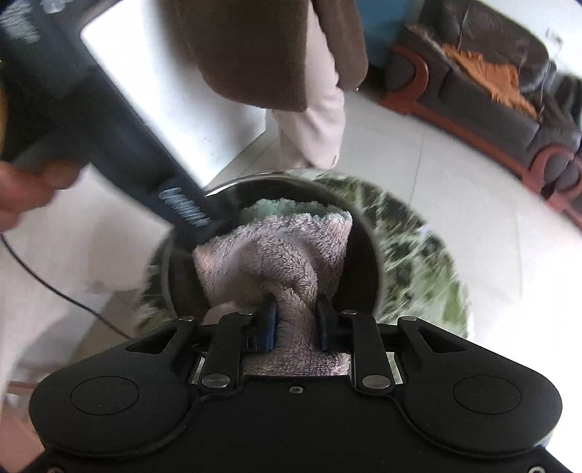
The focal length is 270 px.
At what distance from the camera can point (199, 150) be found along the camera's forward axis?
2.294 feet

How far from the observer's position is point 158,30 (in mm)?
342

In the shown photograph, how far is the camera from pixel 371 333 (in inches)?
3.21

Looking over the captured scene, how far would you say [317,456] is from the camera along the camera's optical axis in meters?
0.036

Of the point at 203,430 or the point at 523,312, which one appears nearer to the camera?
the point at 203,430

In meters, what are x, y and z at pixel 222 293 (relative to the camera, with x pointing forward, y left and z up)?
(0.136, 0.039, -0.027)

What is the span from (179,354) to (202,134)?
71.4cm

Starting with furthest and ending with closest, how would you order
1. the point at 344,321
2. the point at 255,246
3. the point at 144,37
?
the point at 144,37 → the point at 255,246 → the point at 344,321

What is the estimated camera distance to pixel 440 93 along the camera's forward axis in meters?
1.022

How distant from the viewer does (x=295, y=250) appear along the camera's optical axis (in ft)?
0.431

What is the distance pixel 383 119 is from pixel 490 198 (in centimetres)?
67.6

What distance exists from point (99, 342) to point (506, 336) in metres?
1.309

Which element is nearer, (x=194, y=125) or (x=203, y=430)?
(x=203, y=430)

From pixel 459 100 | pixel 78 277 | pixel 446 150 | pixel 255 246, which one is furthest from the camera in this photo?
pixel 446 150

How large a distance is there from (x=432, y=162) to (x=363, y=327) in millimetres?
1263

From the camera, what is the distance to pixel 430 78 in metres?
0.983

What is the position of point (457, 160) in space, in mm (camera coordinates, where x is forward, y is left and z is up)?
(1176, -823, 422)

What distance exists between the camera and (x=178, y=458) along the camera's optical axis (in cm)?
3.2

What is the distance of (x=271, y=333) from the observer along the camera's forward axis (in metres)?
0.100

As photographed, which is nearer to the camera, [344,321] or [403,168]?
[344,321]

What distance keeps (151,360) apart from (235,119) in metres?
0.817

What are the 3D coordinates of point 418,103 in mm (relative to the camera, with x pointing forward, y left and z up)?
(1108, -596, 681)

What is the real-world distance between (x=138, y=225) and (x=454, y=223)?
1.087m
